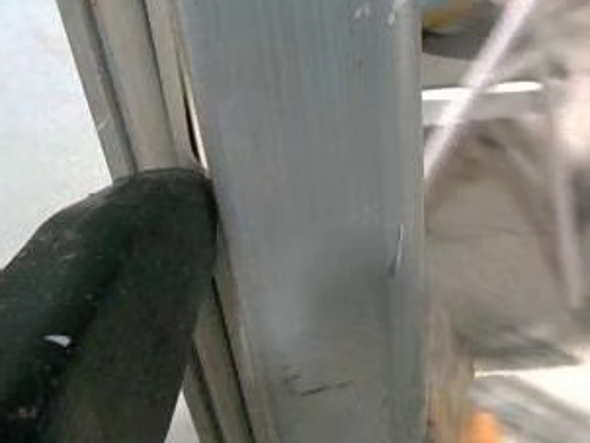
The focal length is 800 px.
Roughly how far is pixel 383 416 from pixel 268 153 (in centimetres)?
5.7

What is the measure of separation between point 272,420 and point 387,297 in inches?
1.23

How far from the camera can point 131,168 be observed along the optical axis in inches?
4.42

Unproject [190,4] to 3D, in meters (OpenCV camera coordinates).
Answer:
(-0.011, -0.024, 0.088)

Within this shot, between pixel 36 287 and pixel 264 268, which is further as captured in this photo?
pixel 264 268

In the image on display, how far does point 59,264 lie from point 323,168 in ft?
0.124

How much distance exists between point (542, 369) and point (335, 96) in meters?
1.012

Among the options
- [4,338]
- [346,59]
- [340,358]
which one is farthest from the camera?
[340,358]

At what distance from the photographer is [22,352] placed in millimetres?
66

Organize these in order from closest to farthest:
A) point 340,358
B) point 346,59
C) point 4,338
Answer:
1. point 4,338
2. point 346,59
3. point 340,358

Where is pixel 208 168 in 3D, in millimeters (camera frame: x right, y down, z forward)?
(-11, -7, 103)

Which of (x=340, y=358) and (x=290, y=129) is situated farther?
(x=340, y=358)

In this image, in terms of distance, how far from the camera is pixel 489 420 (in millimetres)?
978

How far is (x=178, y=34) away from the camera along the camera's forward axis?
0.093m

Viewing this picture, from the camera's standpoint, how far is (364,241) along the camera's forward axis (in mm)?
109

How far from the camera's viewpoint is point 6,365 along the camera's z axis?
0.212 ft

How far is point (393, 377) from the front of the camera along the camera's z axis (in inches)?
5.06

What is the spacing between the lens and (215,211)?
104mm

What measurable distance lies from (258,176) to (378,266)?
2.3 centimetres

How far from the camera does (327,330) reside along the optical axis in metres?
0.118

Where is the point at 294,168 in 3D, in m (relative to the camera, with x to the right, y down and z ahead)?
(0.000, -0.007, 0.101)

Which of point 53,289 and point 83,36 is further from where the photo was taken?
point 83,36
